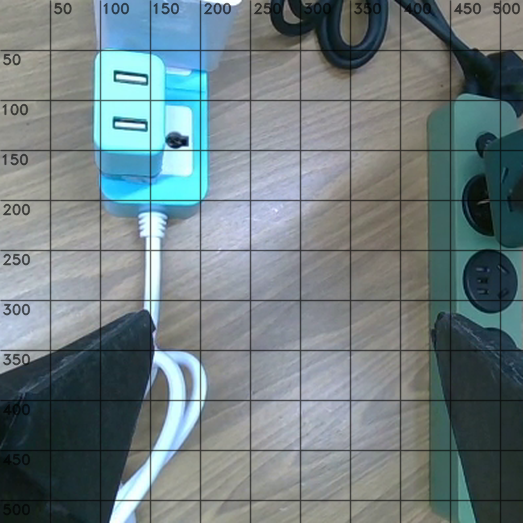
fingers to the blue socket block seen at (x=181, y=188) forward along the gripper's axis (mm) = 98
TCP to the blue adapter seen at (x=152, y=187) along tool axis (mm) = 95
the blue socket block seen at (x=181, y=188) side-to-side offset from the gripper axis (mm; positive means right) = -55
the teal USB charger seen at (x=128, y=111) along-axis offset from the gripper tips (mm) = 84
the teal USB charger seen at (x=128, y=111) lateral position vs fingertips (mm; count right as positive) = -63
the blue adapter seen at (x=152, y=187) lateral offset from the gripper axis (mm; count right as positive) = -68
